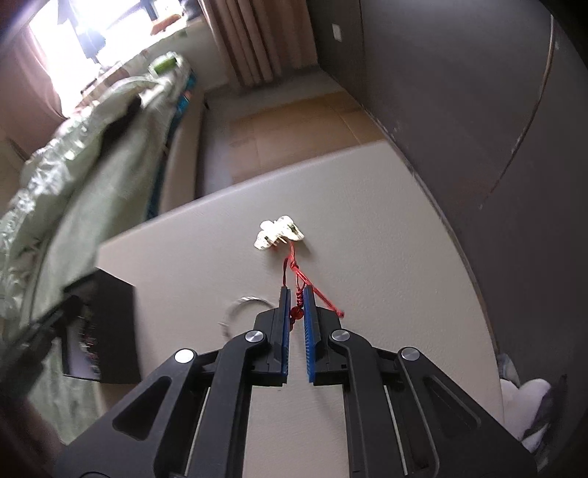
[INFO] lens-to-pixel (x=240, y=71) distance: 113 centimetres
[INFO] pixel (x=255, y=310) z-depth: 18 centimetres
[INFO] pixel (x=466, y=285) camera range: 15 centimetres
